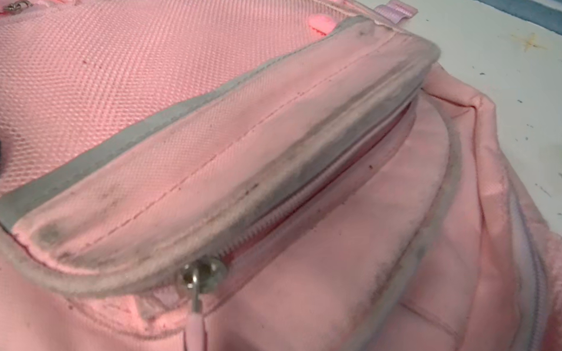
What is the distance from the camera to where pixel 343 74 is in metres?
0.17

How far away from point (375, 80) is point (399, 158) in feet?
0.10

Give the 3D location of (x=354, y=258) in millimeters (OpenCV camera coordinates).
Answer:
(22, 25, 139)

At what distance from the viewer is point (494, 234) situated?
20.4 centimetres

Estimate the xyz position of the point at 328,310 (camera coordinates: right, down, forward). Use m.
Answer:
(0.012, 0.036, 0.124)

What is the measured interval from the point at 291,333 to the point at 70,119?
0.09m

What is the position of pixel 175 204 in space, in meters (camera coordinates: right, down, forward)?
(-0.030, 0.008, 0.109)

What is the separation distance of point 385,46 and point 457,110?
0.262 feet

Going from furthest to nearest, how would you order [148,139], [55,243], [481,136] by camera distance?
1. [481,136]
2. [148,139]
3. [55,243]

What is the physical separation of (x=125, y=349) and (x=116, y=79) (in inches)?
3.42

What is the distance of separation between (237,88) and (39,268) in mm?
87

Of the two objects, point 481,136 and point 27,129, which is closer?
point 27,129

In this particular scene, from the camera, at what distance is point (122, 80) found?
13.7 cm

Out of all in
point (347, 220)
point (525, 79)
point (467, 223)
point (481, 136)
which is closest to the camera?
point (347, 220)

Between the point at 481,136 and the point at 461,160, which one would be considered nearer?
the point at 461,160

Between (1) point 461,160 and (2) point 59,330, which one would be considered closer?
(2) point 59,330

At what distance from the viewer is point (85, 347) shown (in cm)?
10.0

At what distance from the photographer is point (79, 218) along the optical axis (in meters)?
0.10

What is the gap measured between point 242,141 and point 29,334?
8.2 centimetres

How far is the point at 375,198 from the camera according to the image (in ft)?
0.52

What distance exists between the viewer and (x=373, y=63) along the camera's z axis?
18.1cm

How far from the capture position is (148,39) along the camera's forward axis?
6.07 inches

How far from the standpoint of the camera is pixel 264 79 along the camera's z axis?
15.2 centimetres
